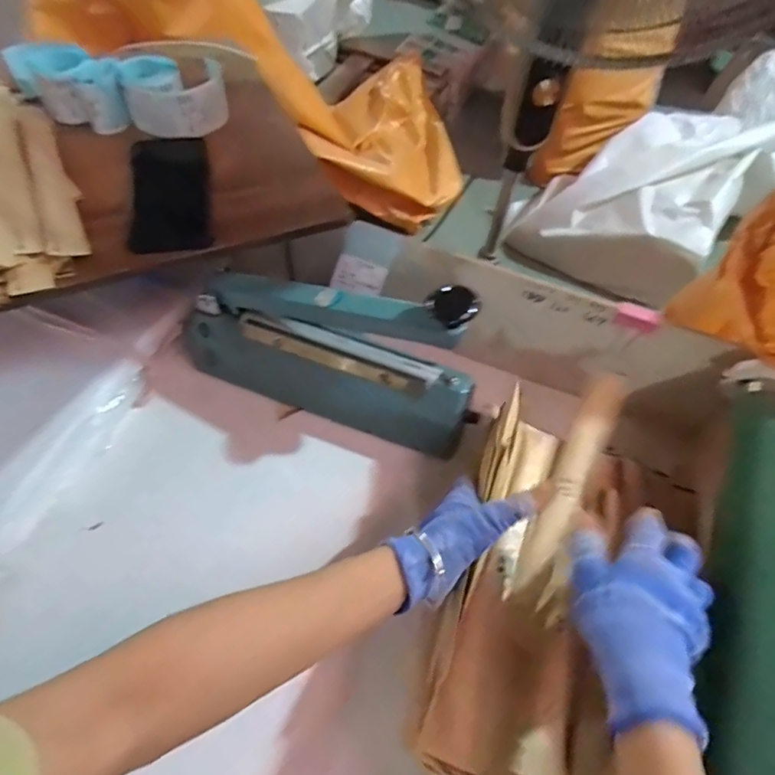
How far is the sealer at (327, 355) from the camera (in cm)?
54.4
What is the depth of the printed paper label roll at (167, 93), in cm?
60.2
